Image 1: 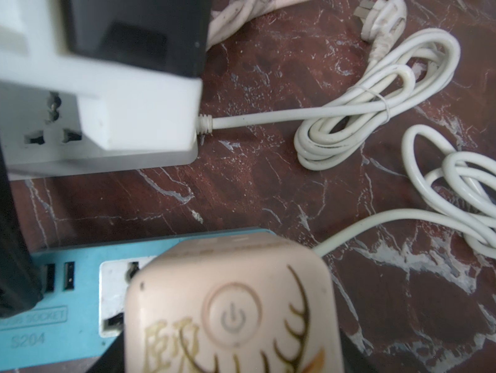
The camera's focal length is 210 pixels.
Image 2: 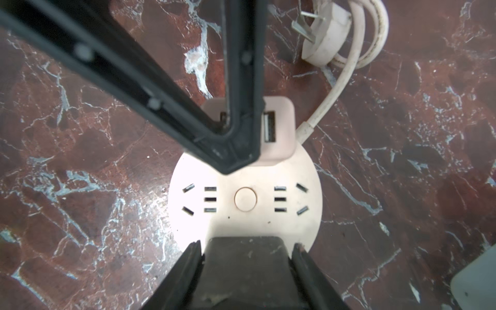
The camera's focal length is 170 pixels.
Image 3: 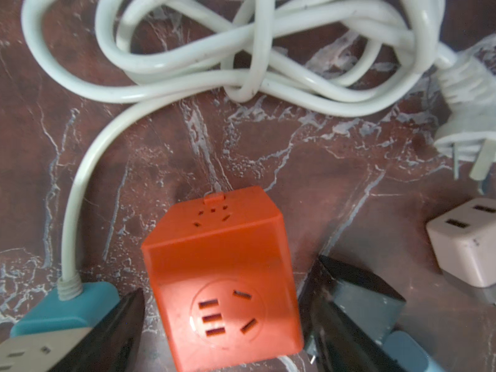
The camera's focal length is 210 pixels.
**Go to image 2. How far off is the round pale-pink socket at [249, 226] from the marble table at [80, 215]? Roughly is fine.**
0.14 m

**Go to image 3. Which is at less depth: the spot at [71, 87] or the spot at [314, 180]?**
the spot at [71, 87]

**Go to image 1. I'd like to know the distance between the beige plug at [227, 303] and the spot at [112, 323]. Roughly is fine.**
0.09 m

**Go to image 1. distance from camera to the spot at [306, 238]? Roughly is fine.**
0.17 m

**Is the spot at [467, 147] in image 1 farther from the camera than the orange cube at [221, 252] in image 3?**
yes

